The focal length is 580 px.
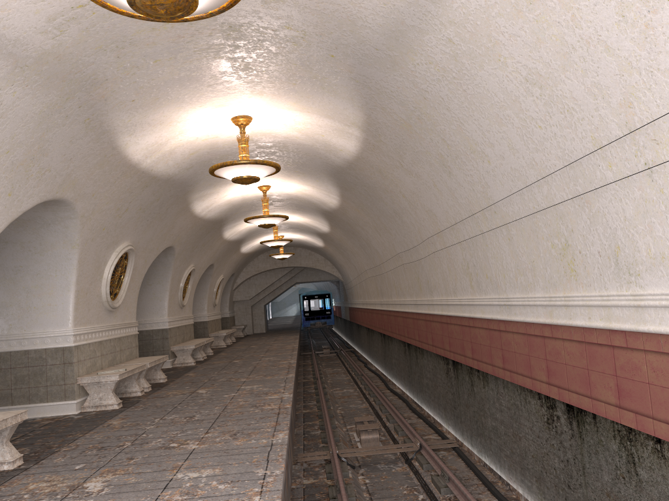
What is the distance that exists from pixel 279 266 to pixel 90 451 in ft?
70.2

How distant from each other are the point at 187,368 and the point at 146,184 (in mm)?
5928

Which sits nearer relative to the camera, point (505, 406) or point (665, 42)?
point (665, 42)

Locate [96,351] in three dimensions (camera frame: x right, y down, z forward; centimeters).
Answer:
(-385, 163, 937)

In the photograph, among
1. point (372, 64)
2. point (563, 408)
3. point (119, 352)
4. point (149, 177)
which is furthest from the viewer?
point (119, 352)

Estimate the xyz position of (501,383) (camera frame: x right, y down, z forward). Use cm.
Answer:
(200, 160, 696)

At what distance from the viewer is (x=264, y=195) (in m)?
13.0

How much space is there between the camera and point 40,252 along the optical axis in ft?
27.1

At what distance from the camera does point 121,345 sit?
1069cm

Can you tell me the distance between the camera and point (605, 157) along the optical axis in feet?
12.4

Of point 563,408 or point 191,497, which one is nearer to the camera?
point 191,497

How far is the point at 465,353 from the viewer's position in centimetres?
807

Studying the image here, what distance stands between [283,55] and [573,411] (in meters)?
4.49

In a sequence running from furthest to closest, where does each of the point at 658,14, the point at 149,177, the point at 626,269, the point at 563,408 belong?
1. the point at 149,177
2. the point at 563,408
3. the point at 626,269
4. the point at 658,14

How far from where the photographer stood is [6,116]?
17.2 feet

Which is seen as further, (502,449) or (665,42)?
(502,449)

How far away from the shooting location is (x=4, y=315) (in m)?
8.45

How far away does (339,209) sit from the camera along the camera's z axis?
1375cm

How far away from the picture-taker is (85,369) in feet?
29.1

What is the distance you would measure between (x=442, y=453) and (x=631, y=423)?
16.0ft

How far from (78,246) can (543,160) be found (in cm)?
651

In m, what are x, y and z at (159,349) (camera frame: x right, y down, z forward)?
(-4.35, 2.45, 14.37)

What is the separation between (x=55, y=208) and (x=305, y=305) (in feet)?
105
